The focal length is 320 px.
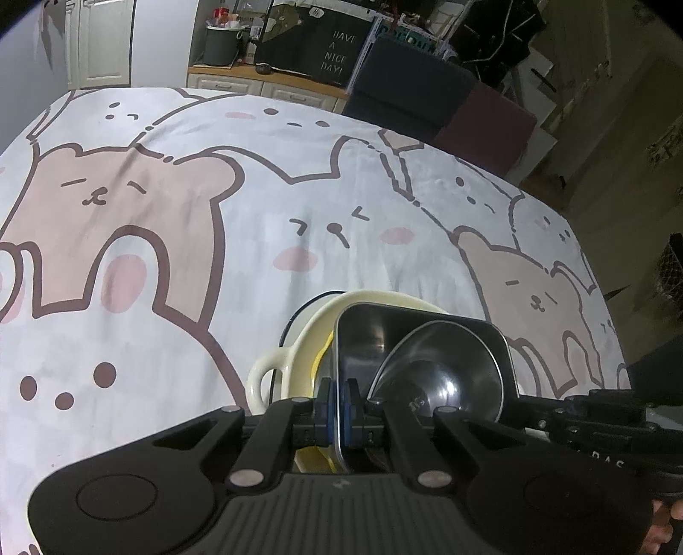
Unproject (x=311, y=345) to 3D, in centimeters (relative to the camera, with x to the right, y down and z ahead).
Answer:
(-1.9, 2.2, 20.6)

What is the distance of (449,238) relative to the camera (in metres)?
0.414

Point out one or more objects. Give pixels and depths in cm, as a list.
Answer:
- cream handled dish (295, 354): 19.8 cm
- round steel bowl (444, 379): 20.2 cm
- square steel tray (363, 337): 18.7 cm
- bear-and-rabbit cloth (170, 222): 28.1 cm

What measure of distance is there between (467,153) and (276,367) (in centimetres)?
208.7

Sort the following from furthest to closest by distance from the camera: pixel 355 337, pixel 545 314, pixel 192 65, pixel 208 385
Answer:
pixel 192 65 → pixel 545 314 → pixel 208 385 → pixel 355 337

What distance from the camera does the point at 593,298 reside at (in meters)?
0.522

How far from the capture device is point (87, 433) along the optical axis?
0.171 metres

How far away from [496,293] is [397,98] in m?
0.926

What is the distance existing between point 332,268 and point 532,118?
83.29 inches

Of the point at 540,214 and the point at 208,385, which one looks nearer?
the point at 208,385

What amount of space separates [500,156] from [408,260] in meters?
2.062

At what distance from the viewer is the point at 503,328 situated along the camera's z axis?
368mm

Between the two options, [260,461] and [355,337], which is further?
[355,337]

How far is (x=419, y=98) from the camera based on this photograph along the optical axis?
0.935 metres

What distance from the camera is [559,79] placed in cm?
131.9

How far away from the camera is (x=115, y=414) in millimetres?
188

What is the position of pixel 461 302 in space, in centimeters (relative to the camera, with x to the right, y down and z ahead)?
(14.5, -1.1, 36.2)

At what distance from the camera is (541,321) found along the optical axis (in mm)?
407
